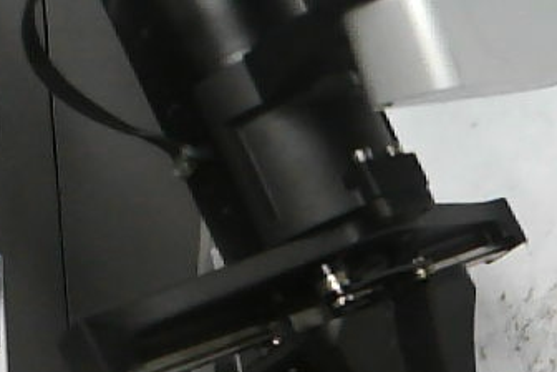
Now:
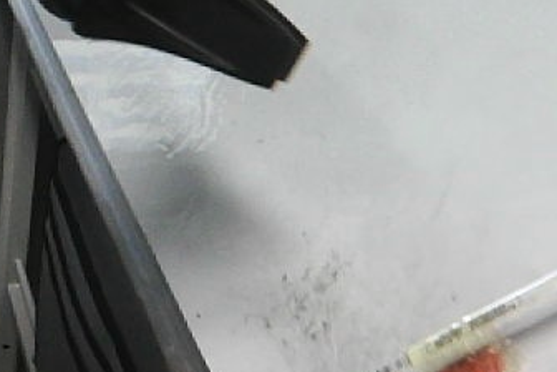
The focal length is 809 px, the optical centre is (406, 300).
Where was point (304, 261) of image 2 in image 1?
[526, 278]
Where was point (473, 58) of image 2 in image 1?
out of view
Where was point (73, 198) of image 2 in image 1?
hidden
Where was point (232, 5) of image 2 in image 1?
moved
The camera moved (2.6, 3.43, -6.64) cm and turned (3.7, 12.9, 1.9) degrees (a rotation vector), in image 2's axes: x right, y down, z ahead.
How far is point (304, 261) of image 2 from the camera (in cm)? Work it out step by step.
In image 1: (526, 278)
Lens distortion: small
Corrected for the turn = (526, 278) rotated by (-3.7, -12.9, -1.9) degrees = (343, 330)
Shift in y = 330 - 261 = 69 px
Pixels from centre = 330 - 300 = 30 px
Depth = (focal length * move down - pixels from centre * move ahead) / shift = (809 * 3.43 - 30 * (-6.64)) / 69 = (2774.87 - (-199.2)) / 69 = 2974.07 / 69 = 43.1 cm
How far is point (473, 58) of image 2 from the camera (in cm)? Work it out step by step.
In image 1: out of view, so can't triangulate
Depth: about 44.2 cm
